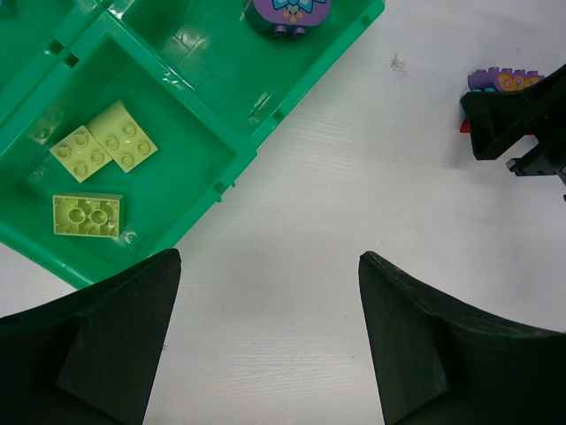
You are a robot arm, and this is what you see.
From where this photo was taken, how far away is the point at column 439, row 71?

Along the camera's viewing axis, the point at column 439, row 71 is 13.3 inches out.

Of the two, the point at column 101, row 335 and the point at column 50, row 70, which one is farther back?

Of the point at column 101, row 335 and the point at column 50, row 70, the more distant from the viewpoint is the point at column 50, row 70.

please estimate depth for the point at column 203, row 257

Relative to the camera, the point at column 203, row 257 sits at a depth of 12.8 inches.

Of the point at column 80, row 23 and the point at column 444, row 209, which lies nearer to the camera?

In this photo, of the point at column 80, row 23 and the point at column 444, row 209, the one closer to the camera is the point at column 80, row 23.

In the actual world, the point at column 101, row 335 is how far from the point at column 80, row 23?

The direct distance between the point at column 101, row 335 and the point at column 80, row 23 works out to 7.2 inches.

